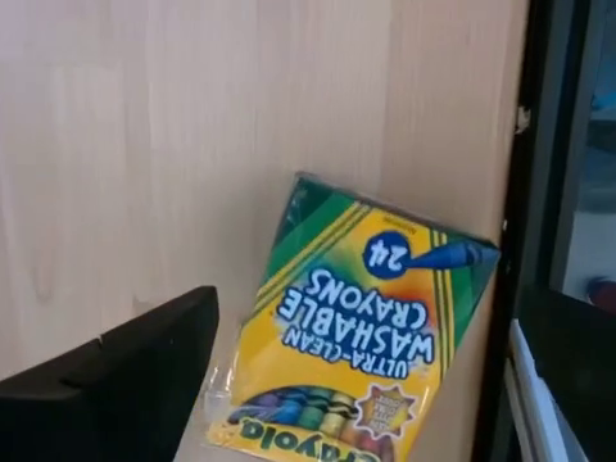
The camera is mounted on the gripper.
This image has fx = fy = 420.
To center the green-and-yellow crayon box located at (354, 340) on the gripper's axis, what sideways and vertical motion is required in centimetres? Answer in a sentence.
The gripper is lined up with the green-and-yellow crayon box located at (354, 340) once it moves 0.1 centimeters to the left and 2.4 centimeters down.

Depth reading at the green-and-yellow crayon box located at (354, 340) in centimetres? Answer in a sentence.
The distance between the lens and the green-and-yellow crayon box located at (354, 340) is 13.7 centimeters.

